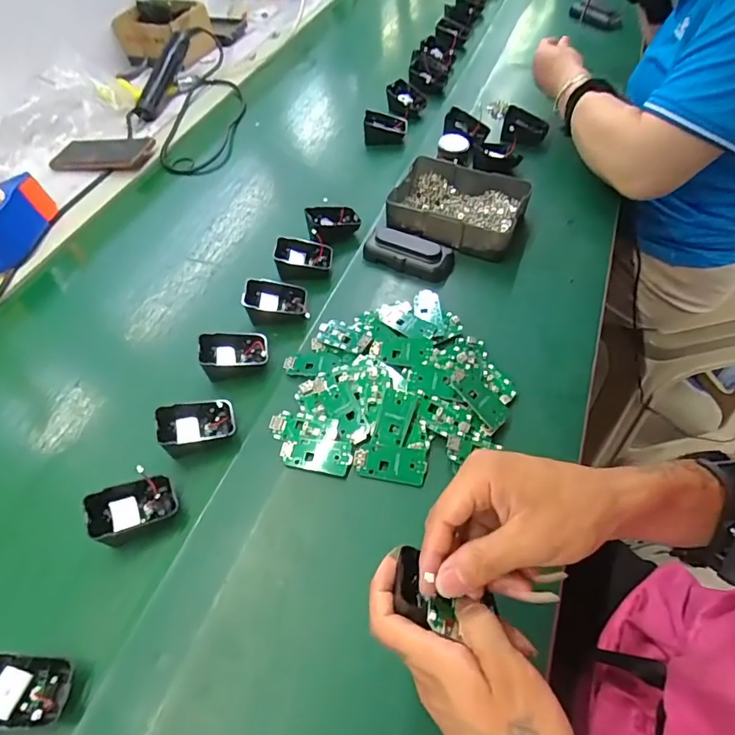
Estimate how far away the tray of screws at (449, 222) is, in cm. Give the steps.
Endpoints: (395, 187), (518, 226)
Real size ≈ 16.6 cm
Size in the image = √((518 − 395)² + (226 − 187)²) = 129 px
Focal length ≈ 500 px
Distance = focal length × real size / size in the image = 500 × 16.6 / 129 = 64.3 cm
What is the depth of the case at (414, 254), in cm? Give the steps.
Endpoints: (366, 241), (453, 269)
Real size ≈ 11.0 cm
Size in the image = √((453 − 366)² + (269 − 241)²) = 91 px
Distance = focal length × real size / size in the image = 500 × 11.0 / 91 = 60.4 cm
